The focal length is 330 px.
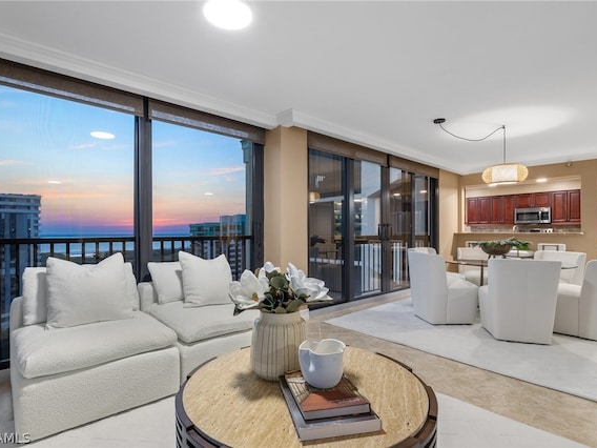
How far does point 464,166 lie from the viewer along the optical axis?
7.11m

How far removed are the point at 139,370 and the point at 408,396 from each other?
168cm

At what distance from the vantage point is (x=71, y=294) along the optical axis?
2.26 metres

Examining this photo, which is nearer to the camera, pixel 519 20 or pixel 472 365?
pixel 519 20

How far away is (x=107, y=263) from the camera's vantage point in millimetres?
2516

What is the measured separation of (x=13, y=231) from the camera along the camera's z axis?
8.68 ft

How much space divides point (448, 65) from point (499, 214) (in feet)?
19.2

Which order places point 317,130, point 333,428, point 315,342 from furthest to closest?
point 317,130 → point 315,342 → point 333,428

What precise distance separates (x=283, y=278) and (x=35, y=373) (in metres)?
1.48

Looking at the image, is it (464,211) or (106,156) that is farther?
(464,211)

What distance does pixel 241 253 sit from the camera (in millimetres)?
4159

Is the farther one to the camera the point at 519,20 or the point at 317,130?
the point at 317,130

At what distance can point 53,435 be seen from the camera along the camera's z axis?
6.00 feet

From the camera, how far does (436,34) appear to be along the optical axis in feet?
7.80

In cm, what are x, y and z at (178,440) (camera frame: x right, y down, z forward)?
(-43, 76, 117)

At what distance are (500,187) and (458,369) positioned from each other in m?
6.31

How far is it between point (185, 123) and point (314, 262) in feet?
8.18

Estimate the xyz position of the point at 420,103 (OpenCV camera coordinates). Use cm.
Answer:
(134, -132, 367)

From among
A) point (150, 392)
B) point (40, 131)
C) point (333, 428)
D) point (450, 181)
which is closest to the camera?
point (333, 428)

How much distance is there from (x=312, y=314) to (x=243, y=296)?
310cm

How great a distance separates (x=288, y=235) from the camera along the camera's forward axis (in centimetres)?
404

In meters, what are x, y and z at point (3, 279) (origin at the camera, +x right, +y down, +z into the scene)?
(-2.38, 0.44, 2.64)

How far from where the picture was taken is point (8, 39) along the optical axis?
2292 mm
